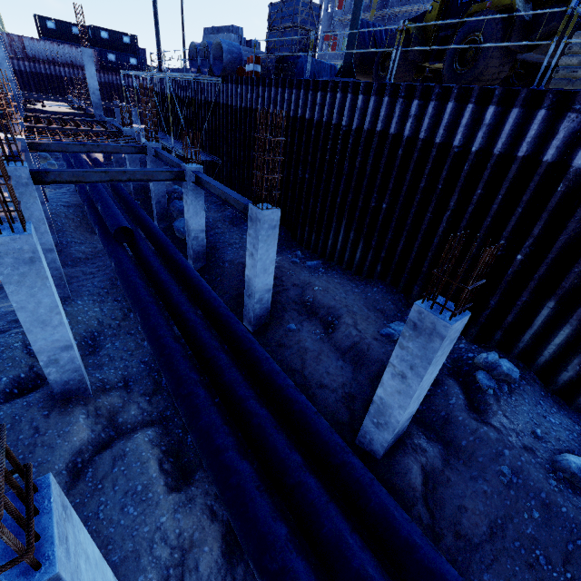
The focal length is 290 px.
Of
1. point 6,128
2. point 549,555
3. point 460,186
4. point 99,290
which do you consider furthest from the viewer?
point 6,128

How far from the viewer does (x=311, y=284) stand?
10.4m

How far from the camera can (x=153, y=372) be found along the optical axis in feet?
27.4

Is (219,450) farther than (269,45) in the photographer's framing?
No

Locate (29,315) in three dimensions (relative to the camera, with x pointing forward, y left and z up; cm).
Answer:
(532, 478, -46)

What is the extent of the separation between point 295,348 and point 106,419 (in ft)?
16.3

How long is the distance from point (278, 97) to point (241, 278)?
7.81m

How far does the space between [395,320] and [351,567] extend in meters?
6.25

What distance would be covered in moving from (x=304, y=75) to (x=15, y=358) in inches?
564

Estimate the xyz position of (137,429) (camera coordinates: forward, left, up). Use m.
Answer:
(6.87, 3.62, -3.29)

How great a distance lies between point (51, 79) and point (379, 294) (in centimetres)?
5184

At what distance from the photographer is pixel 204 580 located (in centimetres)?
495

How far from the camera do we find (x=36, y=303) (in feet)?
17.4

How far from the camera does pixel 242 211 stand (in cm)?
849

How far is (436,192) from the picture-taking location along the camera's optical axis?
805cm

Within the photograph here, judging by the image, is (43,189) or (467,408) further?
(43,189)

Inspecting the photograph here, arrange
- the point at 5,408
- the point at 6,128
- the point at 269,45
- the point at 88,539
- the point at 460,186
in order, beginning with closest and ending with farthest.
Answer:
the point at 88,539 → the point at 5,408 → the point at 460,186 → the point at 269,45 → the point at 6,128

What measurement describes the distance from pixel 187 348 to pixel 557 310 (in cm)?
975

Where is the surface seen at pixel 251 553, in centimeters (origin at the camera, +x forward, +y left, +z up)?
(402, 53, -364)

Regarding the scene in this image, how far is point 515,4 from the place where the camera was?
746 centimetres

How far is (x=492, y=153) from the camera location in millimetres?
6844

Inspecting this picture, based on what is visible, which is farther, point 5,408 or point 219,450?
point 5,408

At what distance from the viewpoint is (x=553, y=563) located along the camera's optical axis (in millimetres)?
4785
